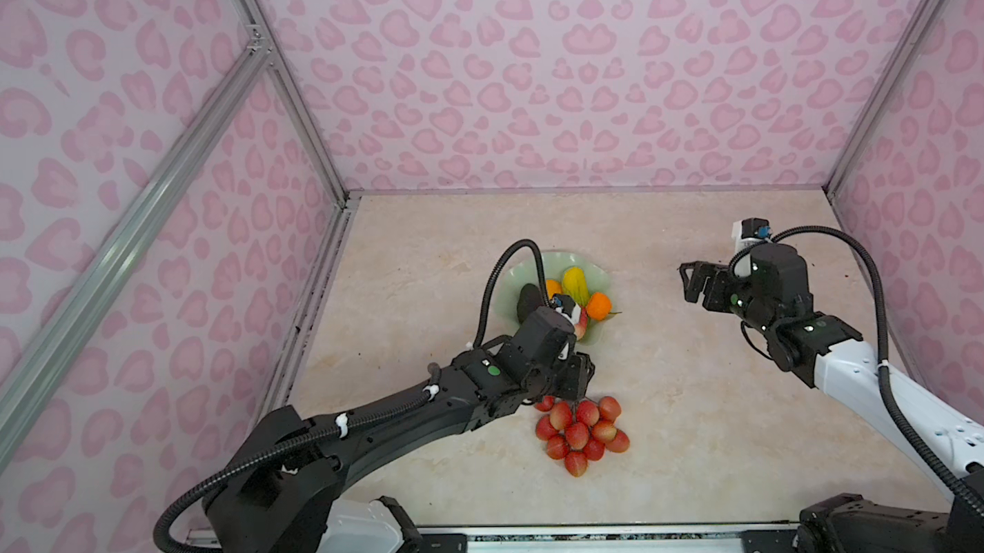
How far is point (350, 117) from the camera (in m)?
1.110
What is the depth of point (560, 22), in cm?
96.0
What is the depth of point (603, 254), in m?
1.119
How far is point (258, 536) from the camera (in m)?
0.415
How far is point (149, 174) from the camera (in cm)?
71.3
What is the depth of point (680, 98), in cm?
108.8
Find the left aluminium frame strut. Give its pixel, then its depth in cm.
(253, 55), 90.9 cm
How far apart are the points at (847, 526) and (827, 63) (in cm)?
82.0
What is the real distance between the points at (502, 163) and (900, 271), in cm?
88.1
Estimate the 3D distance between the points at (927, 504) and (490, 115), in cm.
103.8
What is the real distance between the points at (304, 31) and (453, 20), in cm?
27.6
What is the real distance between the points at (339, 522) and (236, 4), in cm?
84.1
